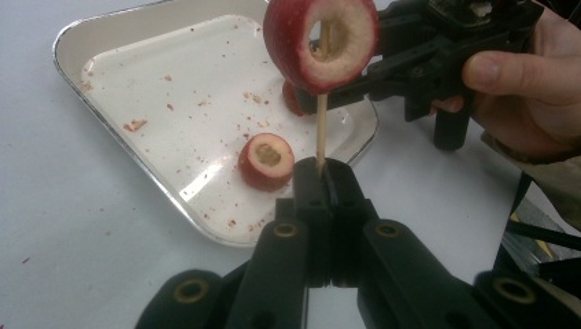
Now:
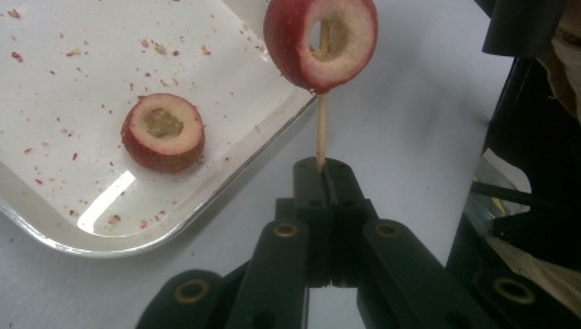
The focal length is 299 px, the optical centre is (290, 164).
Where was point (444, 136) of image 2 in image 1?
[481, 171]
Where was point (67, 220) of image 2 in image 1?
[203, 220]
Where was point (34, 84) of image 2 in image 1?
[180, 125]
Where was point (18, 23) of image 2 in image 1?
[170, 84]
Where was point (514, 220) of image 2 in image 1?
[564, 265]
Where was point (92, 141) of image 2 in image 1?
[216, 166]
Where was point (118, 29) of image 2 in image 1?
[228, 85]
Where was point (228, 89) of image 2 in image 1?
[304, 130]
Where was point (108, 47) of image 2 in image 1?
[223, 98]
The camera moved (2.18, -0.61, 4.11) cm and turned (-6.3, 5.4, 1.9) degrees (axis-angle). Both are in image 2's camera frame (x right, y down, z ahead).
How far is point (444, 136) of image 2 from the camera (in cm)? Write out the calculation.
Match in image 1: (481, 171)
Lens distortion: small
Corrected for the turn = (481, 171) rotated by (6.3, -5.4, -1.9) degrees = (444, 133)
Parallax in y = 133 - 136 = -3 px, too small to triangulate
Estimated depth ~ 23.2 cm
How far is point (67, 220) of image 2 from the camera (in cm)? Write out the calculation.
Match in image 1: (203, 220)
Lens distortion: small
Corrected for the turn = (203, 220) rotated by (6.3, -5.4, -1.9) degrees = (174, 191)
Parallax in x = 174 - 67 = 107 px
Pixels from centre = 174 - 290 = -116 px
Depth = (focal length * move right - pixels from centre * move ahead) / parallax = (299 * 2.18 - (-116) * 4.11) / 107 = (651.82 - (-476.76)) / 107 = 1128.58 / 107 = 10.5 cm
